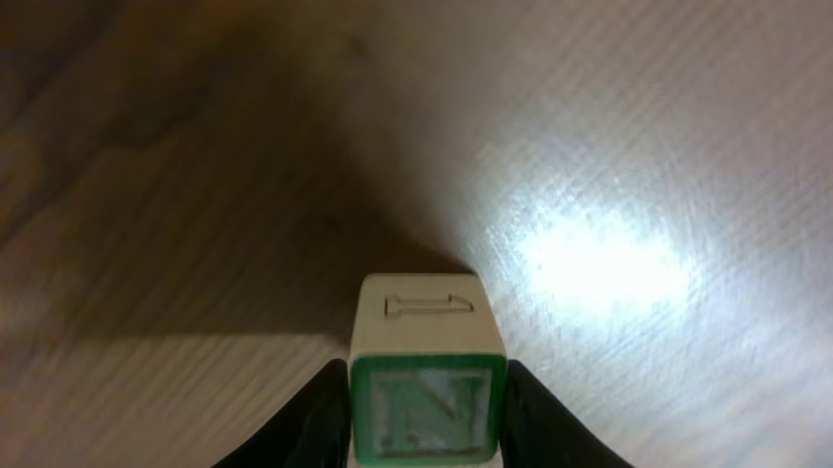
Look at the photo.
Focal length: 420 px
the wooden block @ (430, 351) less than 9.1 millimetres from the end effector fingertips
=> Nope.
